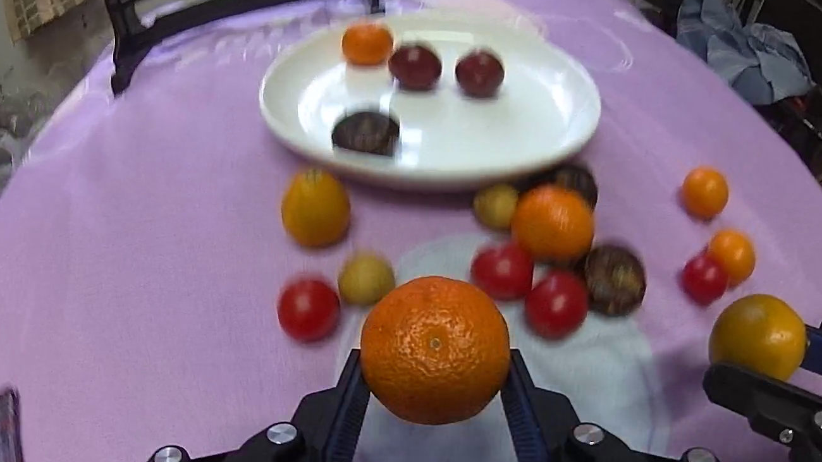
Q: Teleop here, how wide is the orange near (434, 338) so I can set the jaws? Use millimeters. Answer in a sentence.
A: The orange near (434, 338) is roughly 42 millimeters across.
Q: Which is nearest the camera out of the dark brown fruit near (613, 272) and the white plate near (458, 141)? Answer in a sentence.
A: Of the dark brown fruit near (613, 272) and the white plate near (458, 141), the shallower in depth is the dark brown fruit.
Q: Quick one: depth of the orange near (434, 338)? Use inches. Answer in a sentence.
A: The orange near (434, 338) is at a depth of 3.9 inches.
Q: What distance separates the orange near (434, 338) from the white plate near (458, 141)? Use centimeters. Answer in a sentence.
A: The 3D distance between the orange near (434, 338) and the white plate near (458, 141) comes to 18.7 centimeters.
